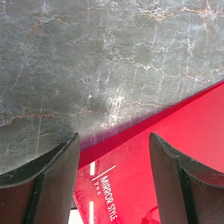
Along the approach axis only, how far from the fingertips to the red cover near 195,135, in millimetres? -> around 47 mm
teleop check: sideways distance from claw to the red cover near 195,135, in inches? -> right by 3.7 in
